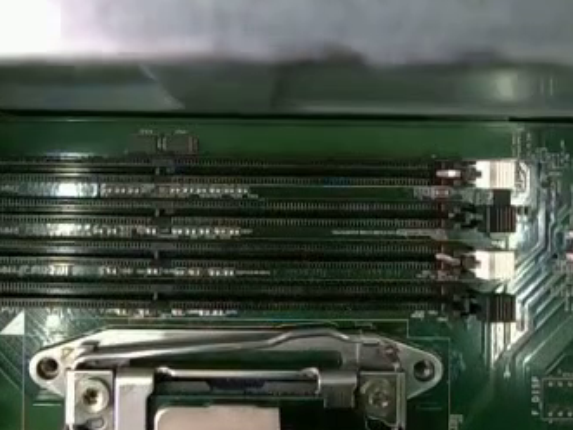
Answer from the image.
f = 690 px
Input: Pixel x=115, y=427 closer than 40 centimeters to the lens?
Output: yes
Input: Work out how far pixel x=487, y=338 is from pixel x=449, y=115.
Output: 59 millimeters
